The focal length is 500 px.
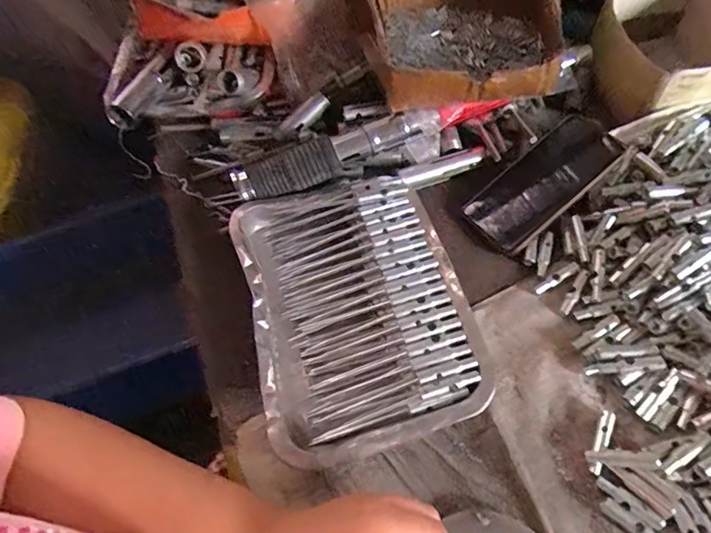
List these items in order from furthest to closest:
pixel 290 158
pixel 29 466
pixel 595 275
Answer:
pixel 290 158 > pixel 595 275 > pixel 29 466

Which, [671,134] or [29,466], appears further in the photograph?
[671,134]

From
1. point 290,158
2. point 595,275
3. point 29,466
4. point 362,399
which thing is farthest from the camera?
point 290,158

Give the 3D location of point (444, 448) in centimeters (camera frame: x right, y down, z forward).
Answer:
(7.2, 14.6, 39.4)

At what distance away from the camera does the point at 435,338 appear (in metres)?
0.413

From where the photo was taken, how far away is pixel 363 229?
478 mm

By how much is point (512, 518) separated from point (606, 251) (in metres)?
0.252

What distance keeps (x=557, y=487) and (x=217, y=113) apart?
49.1 centimetres

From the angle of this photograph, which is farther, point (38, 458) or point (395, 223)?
point (395, 223)

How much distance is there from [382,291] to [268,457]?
16.5 cm

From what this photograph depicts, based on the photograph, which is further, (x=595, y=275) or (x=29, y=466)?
(x=595, y=275)

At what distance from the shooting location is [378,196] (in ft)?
1.593

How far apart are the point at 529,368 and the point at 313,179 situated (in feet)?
0.910

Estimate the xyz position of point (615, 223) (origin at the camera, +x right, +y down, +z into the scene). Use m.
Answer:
(0.253, -0.042, 0.468)

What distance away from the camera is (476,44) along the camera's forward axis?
20.66 inches

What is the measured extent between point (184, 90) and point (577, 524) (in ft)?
1.801

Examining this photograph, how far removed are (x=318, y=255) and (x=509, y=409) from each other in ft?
0.718

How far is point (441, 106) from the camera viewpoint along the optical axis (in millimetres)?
497

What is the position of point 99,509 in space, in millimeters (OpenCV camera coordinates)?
(-155, 148, 317)

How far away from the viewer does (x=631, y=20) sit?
0.580m

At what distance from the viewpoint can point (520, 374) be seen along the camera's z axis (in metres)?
0.419

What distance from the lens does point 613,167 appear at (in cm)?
48.2

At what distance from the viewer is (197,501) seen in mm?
332
